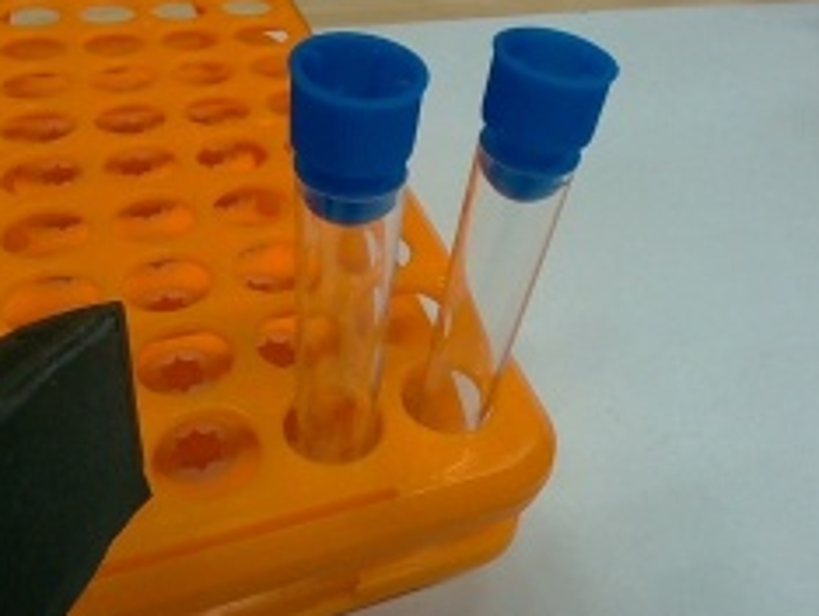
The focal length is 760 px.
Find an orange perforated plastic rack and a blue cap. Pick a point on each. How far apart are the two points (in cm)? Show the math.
Orange perforated plastic rack: pixel (75, 169), depth: about 18.7 cm
Blue cap: pixel (358, 75), depth: about 9.2 cm
Offset in the image plane: about 8.0 cm
Depth offset = 18.7 - 9.2 = 9.5 cm
Total distance = sqrt(offset in the image plane^2 + depth offset^2) = sqrt(8.0^2 + 9.5^2) = 12.4 cm
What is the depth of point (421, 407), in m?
0.144
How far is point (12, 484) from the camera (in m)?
0.066
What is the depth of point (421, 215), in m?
0.189
